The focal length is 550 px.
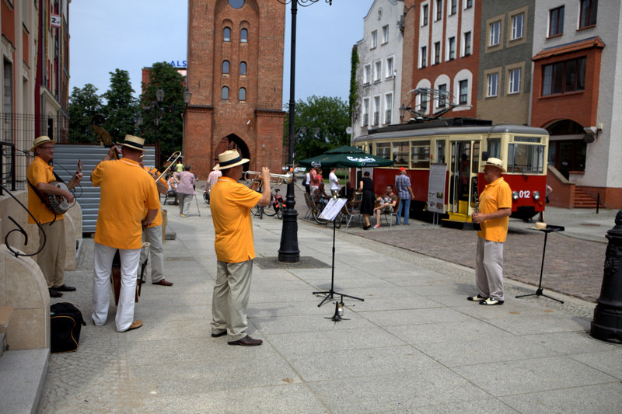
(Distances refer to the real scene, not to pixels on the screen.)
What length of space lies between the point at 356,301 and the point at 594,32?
24.0 m

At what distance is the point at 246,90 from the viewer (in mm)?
48438

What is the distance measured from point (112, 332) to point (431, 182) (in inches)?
553

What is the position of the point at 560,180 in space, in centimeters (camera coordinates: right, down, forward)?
(1162, -123, 2561)

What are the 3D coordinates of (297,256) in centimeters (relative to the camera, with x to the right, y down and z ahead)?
(-24, 89, 983)

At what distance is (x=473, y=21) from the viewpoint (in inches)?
1359

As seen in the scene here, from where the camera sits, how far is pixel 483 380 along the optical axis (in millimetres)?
4512

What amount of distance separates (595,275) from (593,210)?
1687 cm

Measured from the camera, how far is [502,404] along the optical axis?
13.3ft

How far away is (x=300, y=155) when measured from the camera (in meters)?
78.3

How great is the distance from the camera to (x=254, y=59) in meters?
48.3

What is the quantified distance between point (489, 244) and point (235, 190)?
374 centimetres

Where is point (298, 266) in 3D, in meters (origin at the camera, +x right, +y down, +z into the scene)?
(-0.22, 1.03, 9.55)

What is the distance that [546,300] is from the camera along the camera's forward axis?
25.2 feet

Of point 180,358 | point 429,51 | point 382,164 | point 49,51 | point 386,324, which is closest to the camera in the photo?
point 180,358

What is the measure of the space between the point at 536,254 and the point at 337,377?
29.7ft

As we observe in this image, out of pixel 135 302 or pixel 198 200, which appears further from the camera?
pixel 198 200

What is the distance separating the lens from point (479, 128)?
16.6 meters

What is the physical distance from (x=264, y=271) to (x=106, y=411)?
5.26 meters

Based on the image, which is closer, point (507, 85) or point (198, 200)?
point (198, 200)

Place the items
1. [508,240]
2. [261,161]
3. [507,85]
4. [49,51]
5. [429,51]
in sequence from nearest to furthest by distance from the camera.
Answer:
1. [508,240]
2. [49,51]
3. [507,85]
4. [429,51]
5. [261,161]

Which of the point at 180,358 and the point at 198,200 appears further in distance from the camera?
the point at 198,200

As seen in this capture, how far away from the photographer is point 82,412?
12.2ft
